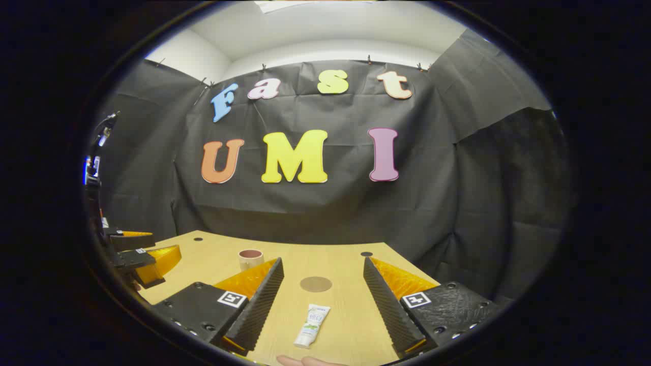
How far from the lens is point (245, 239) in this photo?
84.5cm

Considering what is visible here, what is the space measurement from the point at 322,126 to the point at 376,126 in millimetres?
292

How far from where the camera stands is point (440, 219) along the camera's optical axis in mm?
698

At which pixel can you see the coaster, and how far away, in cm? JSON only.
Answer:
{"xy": [316, 283], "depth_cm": 38.7}

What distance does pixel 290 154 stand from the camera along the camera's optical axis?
0.852 m

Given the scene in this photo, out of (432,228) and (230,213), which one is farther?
(230,213)

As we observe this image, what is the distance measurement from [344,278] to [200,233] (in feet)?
3.035

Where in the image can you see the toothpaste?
[312, 325]

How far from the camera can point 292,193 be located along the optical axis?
2.748 feet

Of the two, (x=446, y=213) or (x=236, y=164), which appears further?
(x=236, y=164)

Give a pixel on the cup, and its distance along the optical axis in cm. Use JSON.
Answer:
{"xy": [250, 260], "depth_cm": 36.2}

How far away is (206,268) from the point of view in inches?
14.42

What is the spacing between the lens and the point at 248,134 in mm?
881

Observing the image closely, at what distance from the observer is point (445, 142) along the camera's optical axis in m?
0.707

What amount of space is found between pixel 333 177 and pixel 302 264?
486mm

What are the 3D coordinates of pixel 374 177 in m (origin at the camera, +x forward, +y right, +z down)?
(0.769, 0.225, -0.056)

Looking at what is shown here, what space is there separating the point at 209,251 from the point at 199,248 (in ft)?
0.226

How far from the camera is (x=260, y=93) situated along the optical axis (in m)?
0.885

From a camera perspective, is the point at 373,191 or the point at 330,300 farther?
the point at 373,191

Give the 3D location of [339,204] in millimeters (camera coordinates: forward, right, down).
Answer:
(807, 60, 93)
